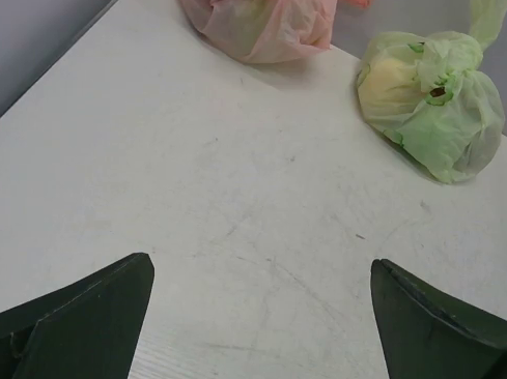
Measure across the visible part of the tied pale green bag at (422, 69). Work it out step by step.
Physical size: about 17.0 cm
Endpoints: (362, 65), (485, 74)
Apparent size = sqrt((485 - 362)^2 + (74 - 65)^2) = 123 px
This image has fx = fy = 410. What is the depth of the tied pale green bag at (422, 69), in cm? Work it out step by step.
Distance from the camera = focal length * physical size / apparent size = 410 * 17.0 / 123 = 56.7 cm
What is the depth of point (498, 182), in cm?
63.6
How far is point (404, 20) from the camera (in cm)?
64.5
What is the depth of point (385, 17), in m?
0.649
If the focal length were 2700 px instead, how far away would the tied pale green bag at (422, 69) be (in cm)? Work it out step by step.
Distance from the camera = focal length * physical size / apparent size = 2700 * 17.0 / 123 = 373.2 cm
